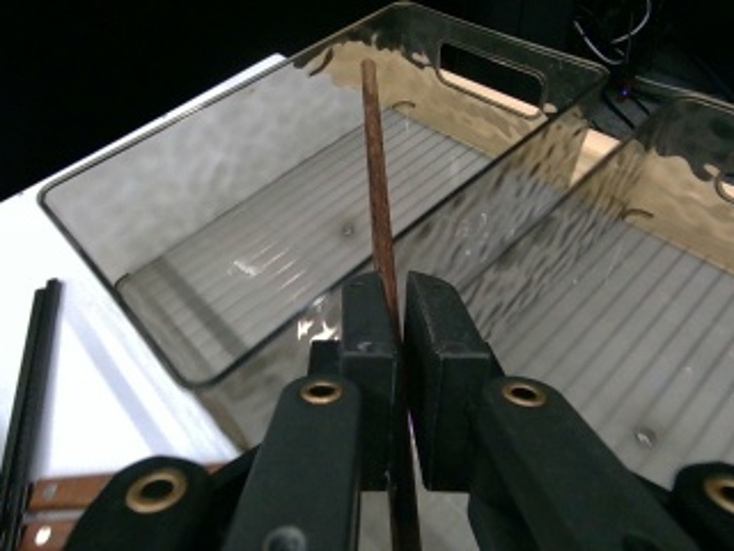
How far away from the viewer does the spot at pixel (246, 292) sit? Answer in inches.
11.1 inches
What's the z-distance of the spot at pixel (572, 313) from the camera? Answer in inches.
10.2 inches
Check: the spot at pixel (219, 97) nearer than 20 inches to camera?
yes
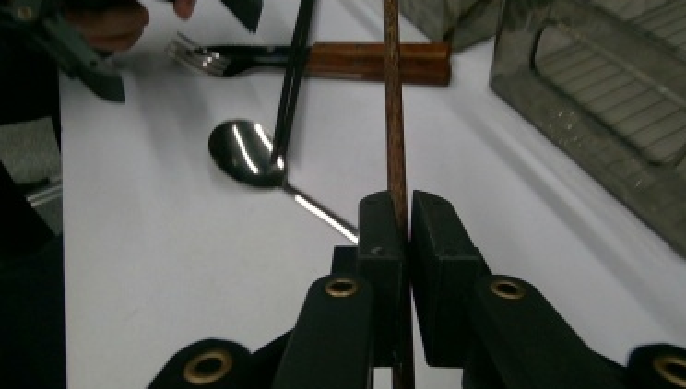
How far away from the viewer does the spot at pixel (35, 353) sit? Answer in inches.
10.0 inches
What's the z-distance of the spot at pixel (82, 146) from the camera? Answer in inches.
10.8 inches
Check: the spot at pixel (598, 21) nearer than 5 inches to camera?
no
